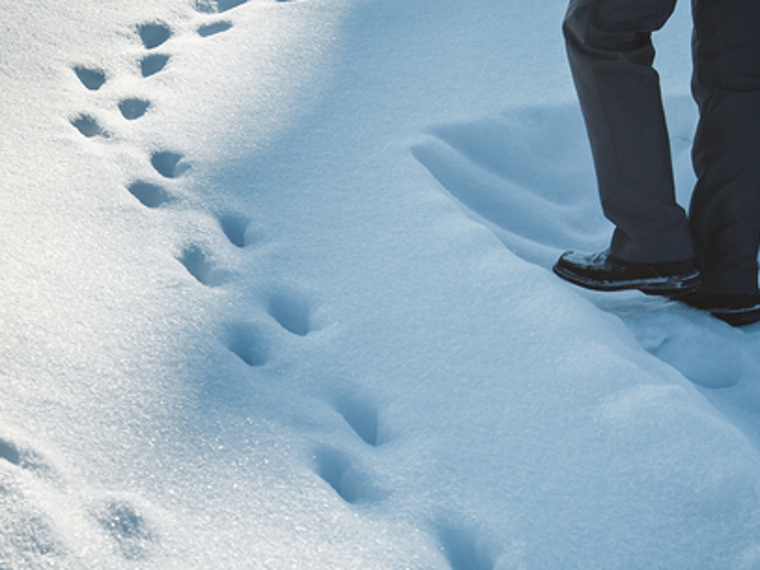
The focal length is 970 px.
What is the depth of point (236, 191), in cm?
206.1
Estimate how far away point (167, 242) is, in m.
1.88
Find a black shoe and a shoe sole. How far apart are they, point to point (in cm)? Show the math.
Black shoe: at (626, 273), depth ≈ 193.5 cm
Shoe sole: at (633, 283), depth ≈ 193.9 cm
Difference in the image plane ≈ 2.4 cm
Depth difference = 193.9 - 193.5 = 0.4 cm
Total distance = √(difference in the image plane² + depth difference²) = √(2.4² + 0.4²) = 2.4 cm
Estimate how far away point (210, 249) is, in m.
1.90
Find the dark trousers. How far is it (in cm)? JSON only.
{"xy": [717, 88], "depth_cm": 187.3}
